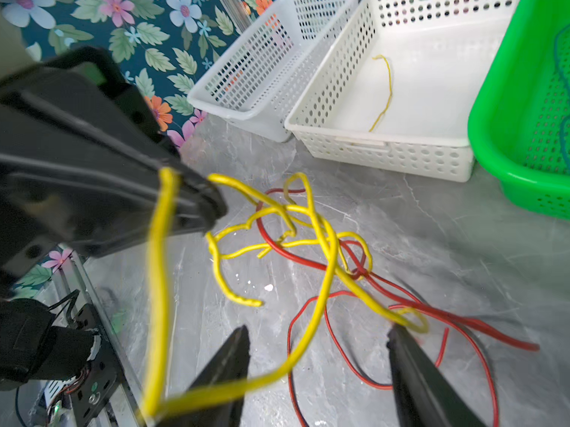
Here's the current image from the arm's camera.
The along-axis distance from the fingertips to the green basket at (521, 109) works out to 22.6 cm.
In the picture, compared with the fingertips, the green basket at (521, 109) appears higher.
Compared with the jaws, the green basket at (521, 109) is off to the right.
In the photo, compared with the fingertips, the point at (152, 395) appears lower.
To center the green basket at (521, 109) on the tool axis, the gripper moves 22.7 cm right and 4.4 cm up.
